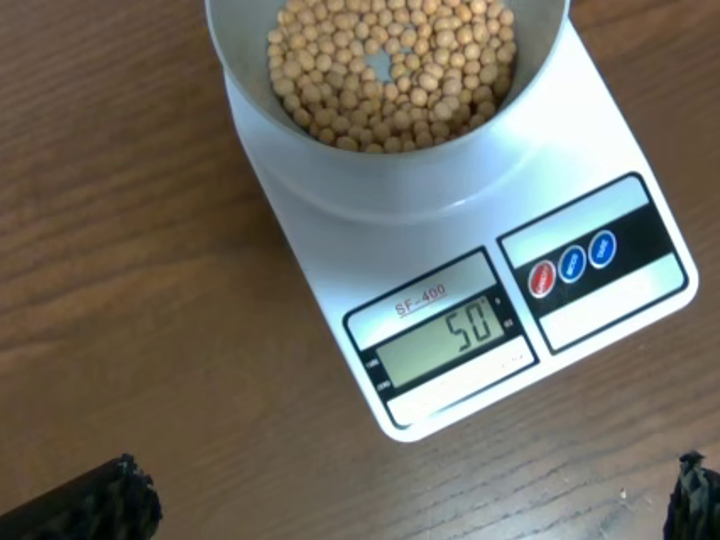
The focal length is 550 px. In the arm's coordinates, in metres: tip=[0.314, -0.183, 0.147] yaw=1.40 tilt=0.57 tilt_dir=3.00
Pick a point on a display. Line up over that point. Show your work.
Display: at (465, 329)
Where the gripper would land: (419, 422)
Offset right in the picture ≈ 0.019 m
Offset up in the picture ≈ 0.039 m
Picture right, in the arm's axes = (cos(yaw), sin(yaw)) = (cos(1.40), sin(1.40)) = (0.170, 0.985)
Picture up, in the arm's axes = (-sin(yaw), cos(yaw)) = (-0.985, 0.170)
Move = offset right × picture right + offset up × picture up = 0.019 × (0.170, 0.985) + 0.039 × (-0.985, 0.170) = (-0.035, 0.025) m
Target = tip + move = (0.314, -0.183) + (-0.035, 0.025) = (0.279, -0.158) m
Length of the move = √((-0.035)² + 0.025²) = 0.043 m
Lined up already (within 0.02 m)? 0.043 ≥ 0.02, so no
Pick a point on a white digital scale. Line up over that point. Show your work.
White digital scale: at (475, 293)
Where the gripper would land: (419, 422)
Offset right in the picture ≈ 0.022 m
Offset up in the picture ≈ 0.054 m
Picture right, in the arm's axes = (cos(yaw), sin(yaw)) = (cos(1.40), sin(1.40)) = (0.170, 0.985)
Picture up, in the arm's axes = (-sin(yaw), cos(yaw)) = (-0.985, 0.170)
Move = offset right × picture right + offset up × picture up = 0.022 × (0.170, 0.985) + 0.054 × (-0.985, 0.170) = (-0.049, 0.031) m
Target = tip + move = (0.314, -0.183) + (-0.049, 0.031) = (0.265, -0.152) m
Length of the move = √((-0.049)² + 0.031²) = 0.058 m
Lined up already (within 0.02 m)? 0.058 ≥ 0.02, so no
